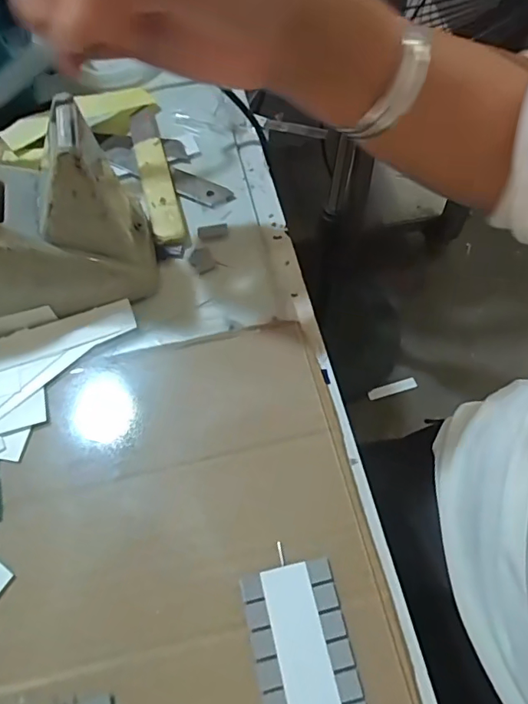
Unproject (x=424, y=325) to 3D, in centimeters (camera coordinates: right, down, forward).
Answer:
(35.3, -5.9, 111.5)

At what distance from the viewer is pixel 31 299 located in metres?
0.273

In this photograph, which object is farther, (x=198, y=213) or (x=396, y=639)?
(x=198, y=213)

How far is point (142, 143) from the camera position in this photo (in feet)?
1.156

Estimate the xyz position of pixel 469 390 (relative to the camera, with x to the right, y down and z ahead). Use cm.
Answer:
(43.2, 7.9, 107.2)

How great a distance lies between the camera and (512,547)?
0.318 metres

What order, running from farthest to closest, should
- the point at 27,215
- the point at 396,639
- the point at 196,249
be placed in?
the point at 196,249 → the point at 27,215 → the point at 396,639

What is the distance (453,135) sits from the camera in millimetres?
276

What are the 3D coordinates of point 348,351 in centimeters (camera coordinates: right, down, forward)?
(18.4, -0.4, 109.6)

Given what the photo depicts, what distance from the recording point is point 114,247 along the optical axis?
0.276 m

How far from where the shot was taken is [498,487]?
0.343 metres

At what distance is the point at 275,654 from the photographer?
21.3 cm

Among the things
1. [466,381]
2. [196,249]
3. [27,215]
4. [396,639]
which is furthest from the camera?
[466,381]

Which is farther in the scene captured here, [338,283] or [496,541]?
[338,283]

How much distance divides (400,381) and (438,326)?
0.508ft

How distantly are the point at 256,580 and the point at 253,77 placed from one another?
0.228 meters

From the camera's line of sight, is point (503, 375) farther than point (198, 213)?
Yes

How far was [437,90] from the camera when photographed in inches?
10.16

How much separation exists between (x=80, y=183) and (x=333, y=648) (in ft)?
0.762

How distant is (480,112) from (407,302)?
0.878 meters

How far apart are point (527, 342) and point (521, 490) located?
2.831ft

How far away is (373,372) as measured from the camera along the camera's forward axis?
108.8 centimetres

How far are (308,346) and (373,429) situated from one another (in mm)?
784
